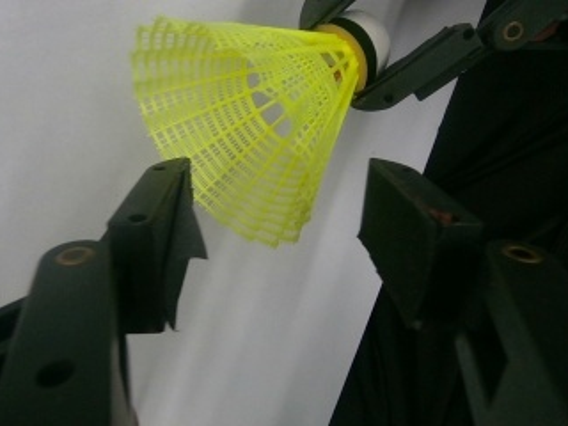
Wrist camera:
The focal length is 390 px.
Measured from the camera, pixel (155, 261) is 7.5 centimetres away.
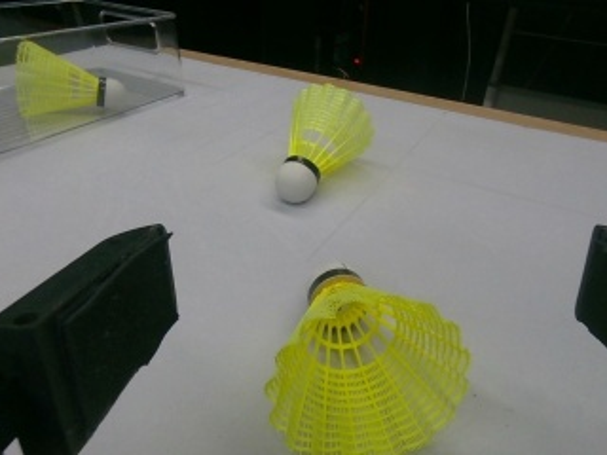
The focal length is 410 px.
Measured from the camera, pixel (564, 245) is 23.7 centimetres away.
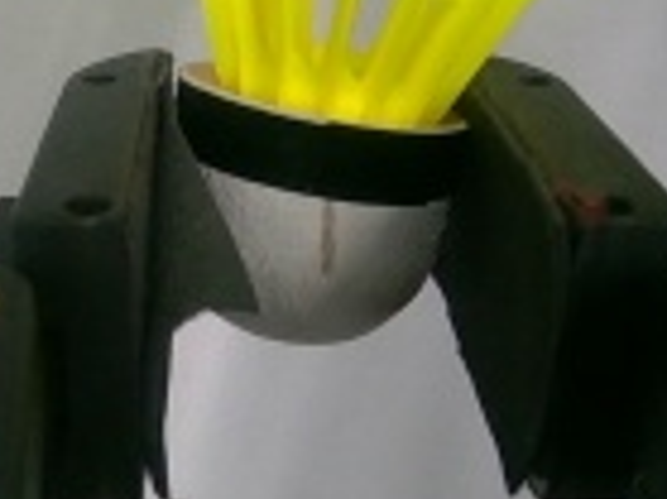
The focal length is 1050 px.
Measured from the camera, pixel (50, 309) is 8.0 centimetres away.
